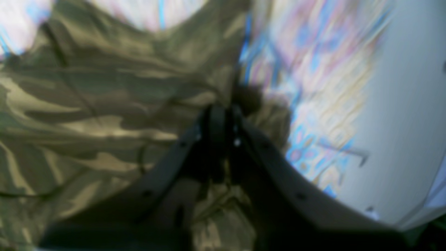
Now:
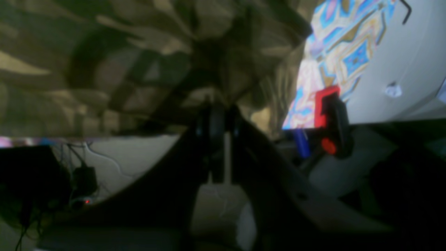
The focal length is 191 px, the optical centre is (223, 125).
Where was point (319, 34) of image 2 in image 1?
hidden
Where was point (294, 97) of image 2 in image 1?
hidden
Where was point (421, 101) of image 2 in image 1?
[412, 213]
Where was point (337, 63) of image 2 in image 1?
hidden
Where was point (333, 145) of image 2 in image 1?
out of view
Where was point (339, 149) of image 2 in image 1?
out of view
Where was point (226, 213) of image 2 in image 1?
out of view
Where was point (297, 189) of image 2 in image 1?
on the gripper
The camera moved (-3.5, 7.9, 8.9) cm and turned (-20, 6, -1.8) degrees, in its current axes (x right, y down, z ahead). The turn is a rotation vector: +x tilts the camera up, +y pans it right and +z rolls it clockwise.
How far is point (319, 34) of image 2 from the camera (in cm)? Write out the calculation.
Same point in image 1: hidden, so can't triangulate
Depth by eye ~ 18.5 cm
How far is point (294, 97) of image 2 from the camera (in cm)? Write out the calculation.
Same point in image 1: hidden, so can't triangulate
Depth by eye ~ 21.6 cm
